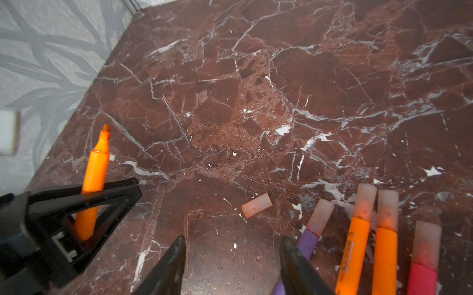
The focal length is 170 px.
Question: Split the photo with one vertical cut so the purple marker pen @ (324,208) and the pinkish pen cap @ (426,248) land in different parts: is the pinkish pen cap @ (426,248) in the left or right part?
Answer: right

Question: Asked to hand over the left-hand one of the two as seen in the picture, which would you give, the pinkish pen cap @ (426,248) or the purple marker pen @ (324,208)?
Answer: the purple marker pen

